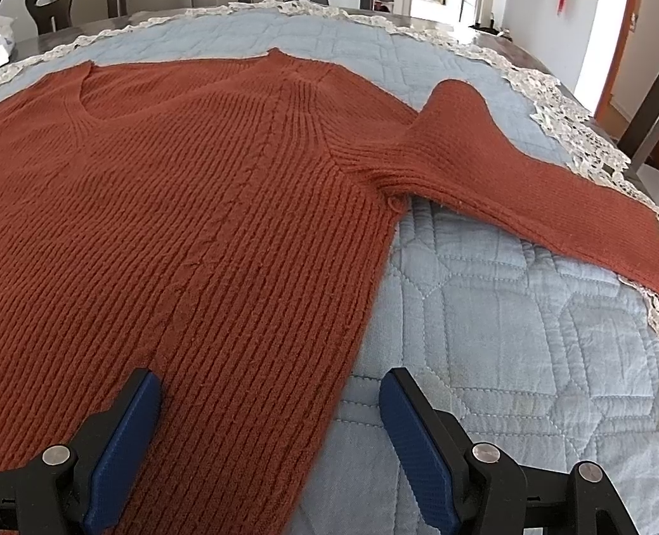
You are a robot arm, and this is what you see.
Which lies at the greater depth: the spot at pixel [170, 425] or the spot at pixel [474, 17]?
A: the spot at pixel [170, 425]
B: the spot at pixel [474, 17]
B

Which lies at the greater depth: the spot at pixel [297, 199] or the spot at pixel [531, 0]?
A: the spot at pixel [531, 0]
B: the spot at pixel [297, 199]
A

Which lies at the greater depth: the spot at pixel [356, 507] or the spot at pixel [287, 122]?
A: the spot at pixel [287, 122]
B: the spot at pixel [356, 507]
A

